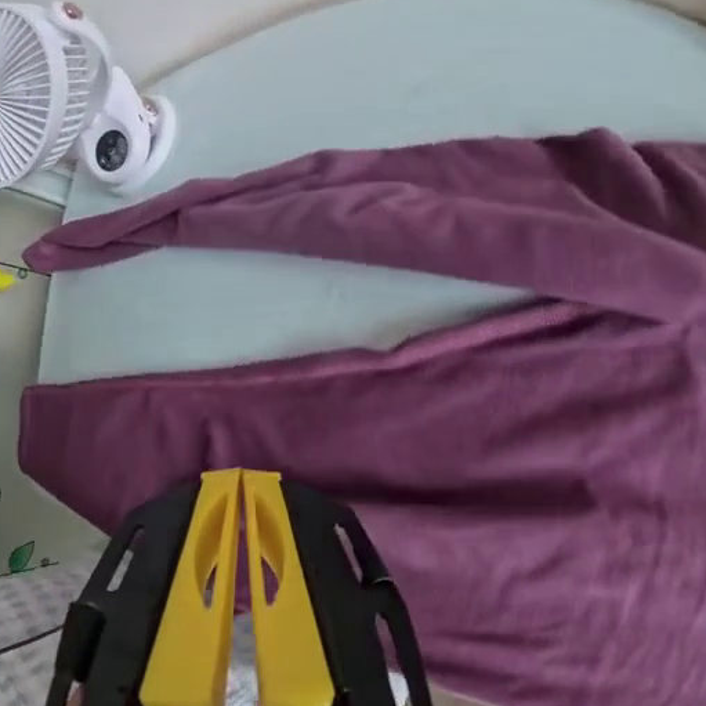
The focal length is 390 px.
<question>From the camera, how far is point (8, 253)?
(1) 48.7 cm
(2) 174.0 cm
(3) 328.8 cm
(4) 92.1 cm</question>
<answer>(1) 48.7 cm</answer>
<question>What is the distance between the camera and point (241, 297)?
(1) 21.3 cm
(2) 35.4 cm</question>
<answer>(2) 35.4 cm</answer>
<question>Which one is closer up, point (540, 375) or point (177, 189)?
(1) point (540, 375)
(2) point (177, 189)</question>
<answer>(1) point (540, 375)</answer>
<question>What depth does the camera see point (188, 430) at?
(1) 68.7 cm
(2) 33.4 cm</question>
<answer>(2) 33.4 cm</answer>
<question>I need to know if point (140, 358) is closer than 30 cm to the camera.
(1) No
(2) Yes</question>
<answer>(1) No</answer>
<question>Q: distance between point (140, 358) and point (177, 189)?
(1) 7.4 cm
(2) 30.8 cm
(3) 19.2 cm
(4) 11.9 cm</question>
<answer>(3) 19.2 cm</answer>
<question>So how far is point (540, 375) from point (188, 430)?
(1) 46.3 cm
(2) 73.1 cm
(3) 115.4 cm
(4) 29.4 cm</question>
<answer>(4) 29.4 cm</answer>
